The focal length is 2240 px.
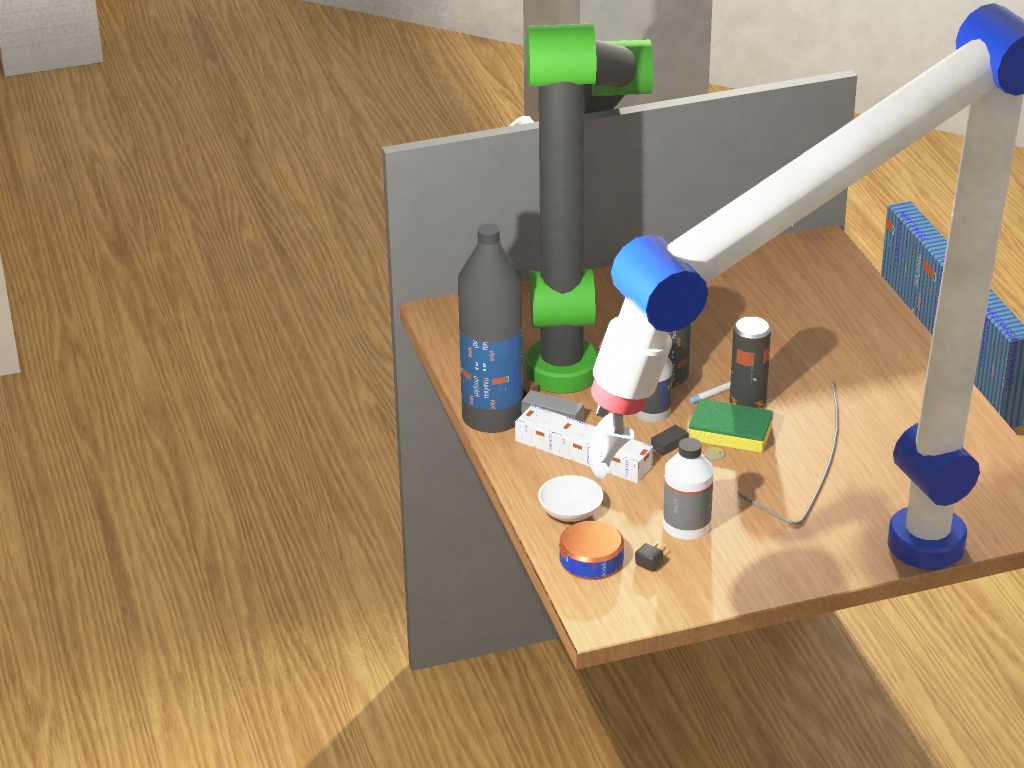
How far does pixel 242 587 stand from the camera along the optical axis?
4086mm

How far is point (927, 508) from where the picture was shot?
289.5 centimetres

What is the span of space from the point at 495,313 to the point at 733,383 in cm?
37.7

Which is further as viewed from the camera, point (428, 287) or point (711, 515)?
point (428, 287)

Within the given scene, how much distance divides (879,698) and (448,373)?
1.045 meters

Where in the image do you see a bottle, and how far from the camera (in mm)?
[490, 336], 3091 mm

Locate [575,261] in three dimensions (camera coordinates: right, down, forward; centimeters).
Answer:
(9.0, -17.3, 316.7)

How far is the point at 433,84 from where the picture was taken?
5.679 m

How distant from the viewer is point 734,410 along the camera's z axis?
3.177 metres

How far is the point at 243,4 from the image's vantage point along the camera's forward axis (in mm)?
6072

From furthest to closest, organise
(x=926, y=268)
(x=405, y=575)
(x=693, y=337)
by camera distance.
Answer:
(x=926, y=268), (x=405, y=575), (x=693, y=337)

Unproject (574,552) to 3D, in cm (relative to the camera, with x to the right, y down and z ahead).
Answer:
(8.1, 21.9, 291.1)

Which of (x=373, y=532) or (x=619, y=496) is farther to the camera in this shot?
(x=373, y=532)

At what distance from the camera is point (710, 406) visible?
10.453ft

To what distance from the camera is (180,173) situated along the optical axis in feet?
17.472

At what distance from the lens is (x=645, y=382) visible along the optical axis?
8.286 ft

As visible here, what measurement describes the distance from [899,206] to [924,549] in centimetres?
193.4

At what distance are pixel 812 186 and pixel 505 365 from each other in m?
0.748
